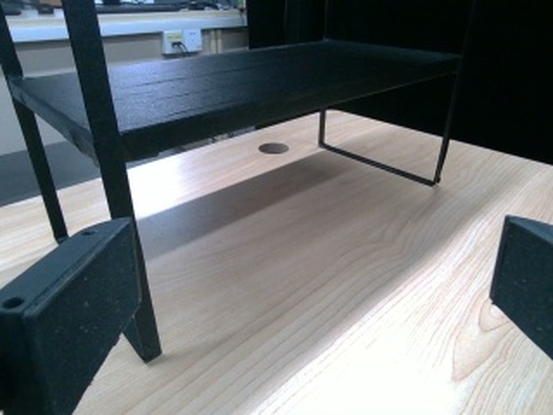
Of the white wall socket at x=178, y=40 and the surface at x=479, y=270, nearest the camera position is the surface at x=479, y=270.
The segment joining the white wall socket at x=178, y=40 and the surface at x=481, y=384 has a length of 165.7 cm.
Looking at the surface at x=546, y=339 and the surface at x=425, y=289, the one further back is the surface at x=425, y=289.
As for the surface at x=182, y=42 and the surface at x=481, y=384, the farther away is the surface at x=182, y=42.
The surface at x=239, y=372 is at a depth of 28.3 cm.
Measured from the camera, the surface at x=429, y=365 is 29.2 cm away.
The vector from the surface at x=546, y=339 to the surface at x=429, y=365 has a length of 24.0 cm.
